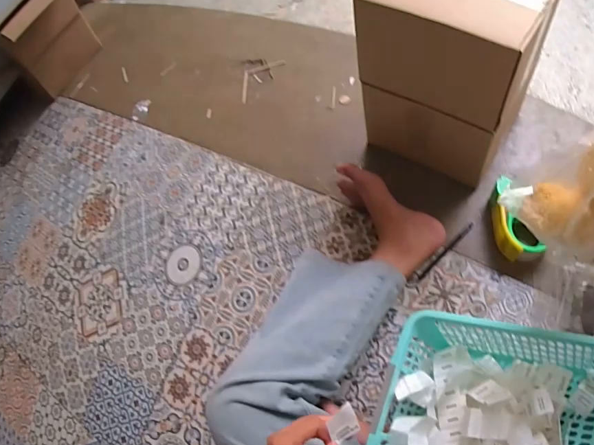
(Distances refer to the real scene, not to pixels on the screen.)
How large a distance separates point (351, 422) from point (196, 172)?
642 mm

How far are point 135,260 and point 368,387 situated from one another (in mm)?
519

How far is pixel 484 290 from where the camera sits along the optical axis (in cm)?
62.6

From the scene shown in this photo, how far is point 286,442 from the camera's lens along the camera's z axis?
34.1cm

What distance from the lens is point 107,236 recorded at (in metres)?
0.850

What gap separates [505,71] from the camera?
44.1 cm

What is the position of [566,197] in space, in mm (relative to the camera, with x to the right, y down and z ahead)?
(220, -28, 302)

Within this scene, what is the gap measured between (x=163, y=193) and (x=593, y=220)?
0.787 meters

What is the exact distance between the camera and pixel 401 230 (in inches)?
25.02

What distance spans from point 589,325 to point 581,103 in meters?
0.561

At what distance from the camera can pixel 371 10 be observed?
0.500m

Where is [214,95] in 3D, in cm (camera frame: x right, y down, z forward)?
(-21.3, -30.1, 97.2)

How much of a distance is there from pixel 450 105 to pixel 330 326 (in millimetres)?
345

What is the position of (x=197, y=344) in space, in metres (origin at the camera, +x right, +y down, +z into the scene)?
(-0.184, 0.200, 0.711)

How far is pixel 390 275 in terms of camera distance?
611mm

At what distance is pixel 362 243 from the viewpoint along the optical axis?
28.15 inches

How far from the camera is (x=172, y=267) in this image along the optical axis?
30.80 inches
